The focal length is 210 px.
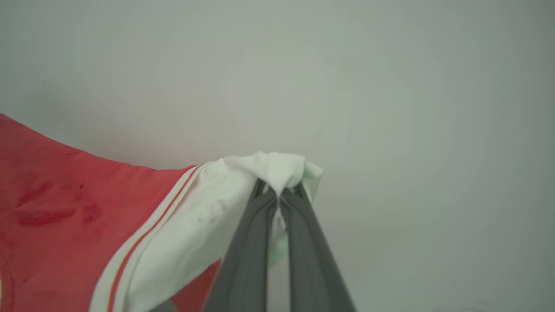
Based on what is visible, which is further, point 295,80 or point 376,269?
point 376,269

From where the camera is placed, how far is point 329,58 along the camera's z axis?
0.257 metres

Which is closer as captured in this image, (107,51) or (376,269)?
(107,51)

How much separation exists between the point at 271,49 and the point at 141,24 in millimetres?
188

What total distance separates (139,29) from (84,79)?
0.403 ft

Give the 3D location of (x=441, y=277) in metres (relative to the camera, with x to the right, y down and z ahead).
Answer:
(0.259, 0.195, 0.317)

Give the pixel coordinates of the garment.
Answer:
[56, 208]

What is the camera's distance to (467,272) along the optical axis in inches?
12.02

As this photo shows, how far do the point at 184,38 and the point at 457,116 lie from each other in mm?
358

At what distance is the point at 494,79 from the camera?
222 mm

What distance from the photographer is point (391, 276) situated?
0.334 m

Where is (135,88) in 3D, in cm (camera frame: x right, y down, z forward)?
(-20.4, -9.5, 30.0)

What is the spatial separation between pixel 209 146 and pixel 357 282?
13.02 inches

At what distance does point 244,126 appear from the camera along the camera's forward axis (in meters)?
0.295

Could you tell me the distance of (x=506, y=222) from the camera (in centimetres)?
26.9

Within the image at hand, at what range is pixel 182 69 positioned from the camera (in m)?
0.285

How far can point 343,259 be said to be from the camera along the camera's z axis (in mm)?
339

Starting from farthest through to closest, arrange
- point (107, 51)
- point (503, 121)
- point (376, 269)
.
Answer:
point (376, 269), point (107, 51), point (503, 121)
